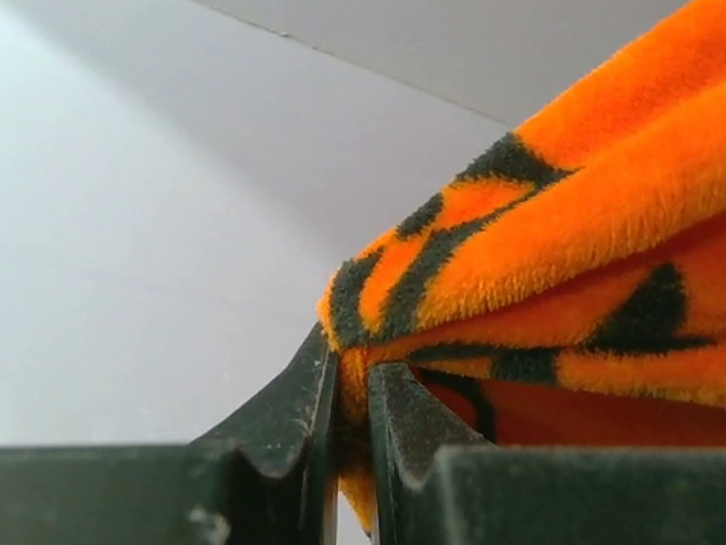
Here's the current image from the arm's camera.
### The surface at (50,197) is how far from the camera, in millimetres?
422 mm

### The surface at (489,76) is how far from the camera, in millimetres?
629 mm

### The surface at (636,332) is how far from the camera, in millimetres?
118 mm

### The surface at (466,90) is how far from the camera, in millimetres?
646 mm

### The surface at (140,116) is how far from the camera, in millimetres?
480 mm

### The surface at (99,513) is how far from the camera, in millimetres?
31 mm

